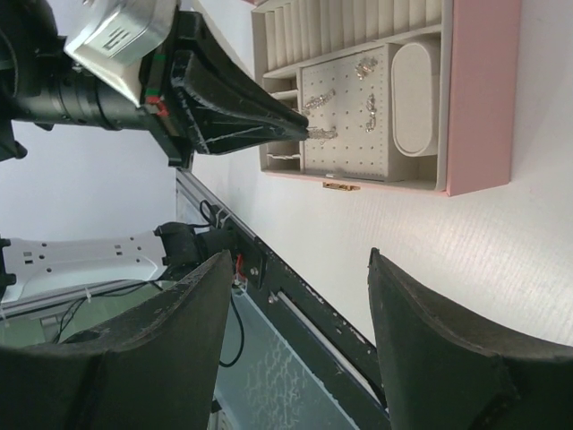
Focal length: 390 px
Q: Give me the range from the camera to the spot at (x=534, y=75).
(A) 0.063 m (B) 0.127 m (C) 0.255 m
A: C
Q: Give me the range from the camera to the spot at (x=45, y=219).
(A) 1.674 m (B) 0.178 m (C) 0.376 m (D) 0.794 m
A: D
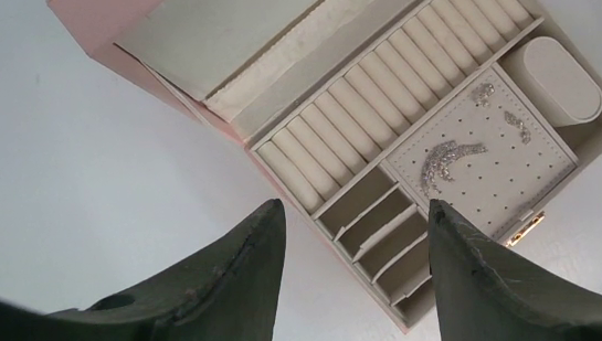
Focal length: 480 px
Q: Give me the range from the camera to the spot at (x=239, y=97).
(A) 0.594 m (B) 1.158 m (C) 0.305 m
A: C
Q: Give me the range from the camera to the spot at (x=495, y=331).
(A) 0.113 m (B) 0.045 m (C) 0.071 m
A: C
